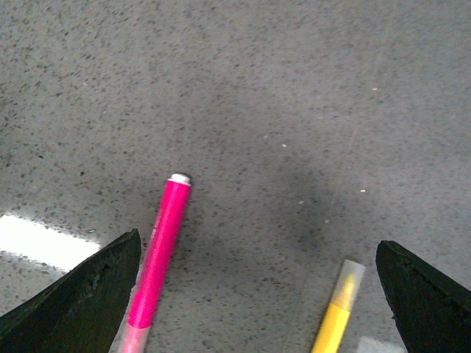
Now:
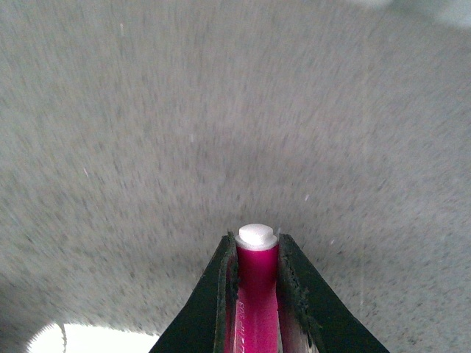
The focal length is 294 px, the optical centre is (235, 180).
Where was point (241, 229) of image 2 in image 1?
on the gripper
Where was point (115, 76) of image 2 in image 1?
out of view
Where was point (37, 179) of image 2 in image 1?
out of view
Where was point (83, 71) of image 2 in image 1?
out of view
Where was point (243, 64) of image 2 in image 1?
out of view
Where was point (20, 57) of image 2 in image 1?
out of view
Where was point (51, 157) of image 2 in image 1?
out of view
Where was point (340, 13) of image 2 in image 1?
out of view
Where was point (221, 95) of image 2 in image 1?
out of view
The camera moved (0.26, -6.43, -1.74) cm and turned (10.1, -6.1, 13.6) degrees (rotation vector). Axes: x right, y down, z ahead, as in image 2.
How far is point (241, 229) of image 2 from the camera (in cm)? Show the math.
Match in image 1: it moves with the camera, so can't triangulate
Depth by eye ~ 9.9 cm
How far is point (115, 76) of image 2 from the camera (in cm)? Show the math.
Match in image 1: out of view, so can't triangulate
Depth by eye ~ 26.6 cm
